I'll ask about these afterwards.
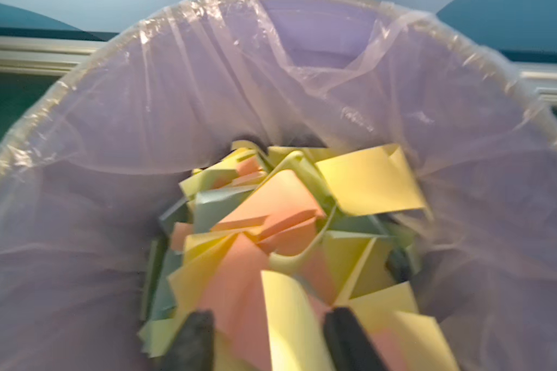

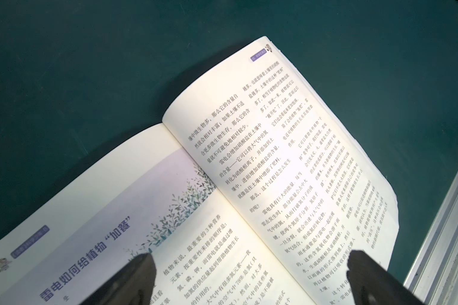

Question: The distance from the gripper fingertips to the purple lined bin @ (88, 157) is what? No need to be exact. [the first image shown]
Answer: Around 14 centimeters

